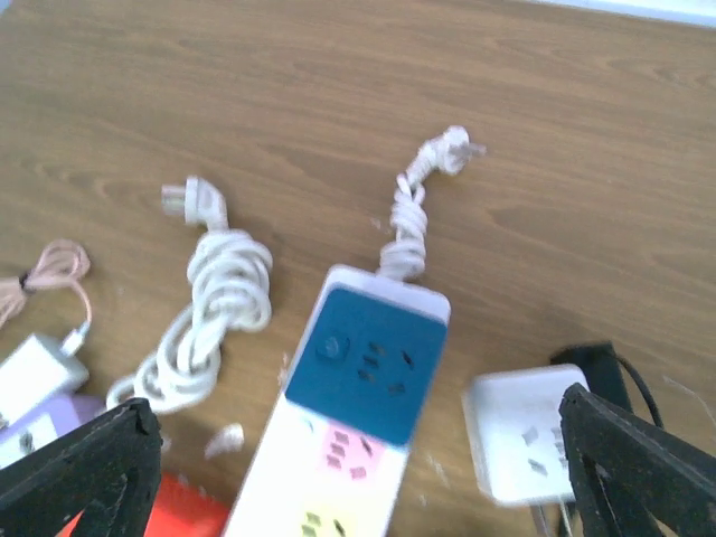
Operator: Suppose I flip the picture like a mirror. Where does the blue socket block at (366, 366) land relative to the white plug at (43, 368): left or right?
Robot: Left.
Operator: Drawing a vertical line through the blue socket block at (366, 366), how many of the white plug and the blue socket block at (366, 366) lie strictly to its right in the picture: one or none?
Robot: None.
